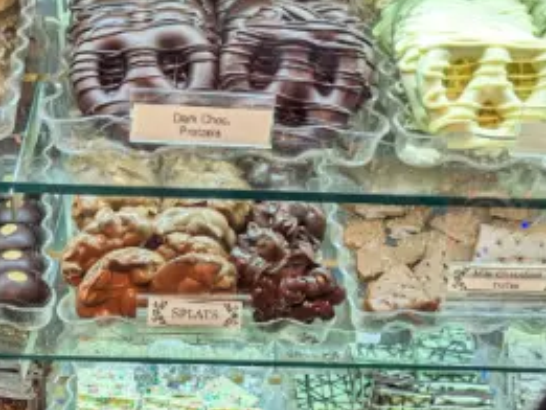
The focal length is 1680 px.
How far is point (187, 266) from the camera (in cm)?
98.4
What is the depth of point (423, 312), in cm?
100.8
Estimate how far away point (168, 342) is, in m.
1.008
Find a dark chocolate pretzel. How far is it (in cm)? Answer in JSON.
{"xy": [141, 65], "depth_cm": 90.9}
